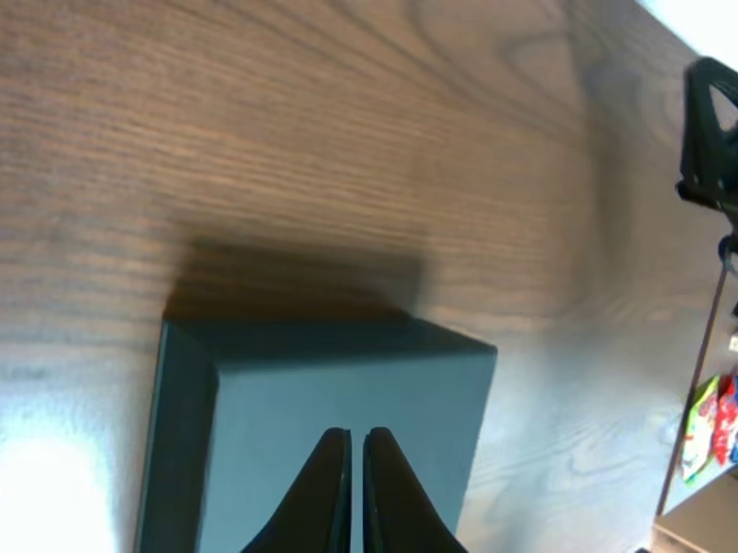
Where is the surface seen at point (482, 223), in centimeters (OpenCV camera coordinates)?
(9.8, -4.6, 43.8)

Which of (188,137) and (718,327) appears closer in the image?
(188,137)

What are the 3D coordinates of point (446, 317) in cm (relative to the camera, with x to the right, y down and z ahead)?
(6.7, 3.5, 43.5)

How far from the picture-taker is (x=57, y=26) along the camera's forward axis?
0.717ft

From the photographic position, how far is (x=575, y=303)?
57.4 centimetres

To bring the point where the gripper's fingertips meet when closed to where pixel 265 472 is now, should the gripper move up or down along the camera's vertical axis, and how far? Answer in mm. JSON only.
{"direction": "down", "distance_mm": 61}

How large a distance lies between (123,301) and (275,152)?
0.399 ft

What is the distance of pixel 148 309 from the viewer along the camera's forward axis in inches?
10.68

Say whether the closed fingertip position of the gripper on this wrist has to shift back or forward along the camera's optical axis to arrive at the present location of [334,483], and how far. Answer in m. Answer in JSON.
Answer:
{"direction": "back", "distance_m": 0.024}

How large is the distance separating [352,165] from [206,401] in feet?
0.61

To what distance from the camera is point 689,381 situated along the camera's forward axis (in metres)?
0.90

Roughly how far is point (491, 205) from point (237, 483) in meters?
0.31

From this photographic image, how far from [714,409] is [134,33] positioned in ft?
3.80

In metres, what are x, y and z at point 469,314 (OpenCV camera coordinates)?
(0.090, 0.034, 0.454)

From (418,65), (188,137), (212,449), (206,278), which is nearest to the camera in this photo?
(212,449)

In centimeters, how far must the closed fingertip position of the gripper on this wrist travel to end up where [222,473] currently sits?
15.5

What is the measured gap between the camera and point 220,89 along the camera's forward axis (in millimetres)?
271

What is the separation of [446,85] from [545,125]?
13.8cm

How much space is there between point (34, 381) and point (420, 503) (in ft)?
0.82

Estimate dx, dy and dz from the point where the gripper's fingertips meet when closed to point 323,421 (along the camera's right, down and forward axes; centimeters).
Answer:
(-2.0, 4.1, 16.2)

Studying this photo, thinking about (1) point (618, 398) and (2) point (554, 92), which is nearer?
(2) point (554, 92)

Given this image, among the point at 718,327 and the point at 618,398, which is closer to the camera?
the point at 618,398

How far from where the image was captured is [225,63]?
270 mm

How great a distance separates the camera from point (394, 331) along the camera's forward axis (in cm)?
34.7

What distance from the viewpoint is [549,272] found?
52.5 cm

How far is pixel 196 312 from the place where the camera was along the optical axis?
0.29 meters

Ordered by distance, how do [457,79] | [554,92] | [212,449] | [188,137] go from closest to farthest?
[212,449] → [188,137] → [457,79] → [554,92]
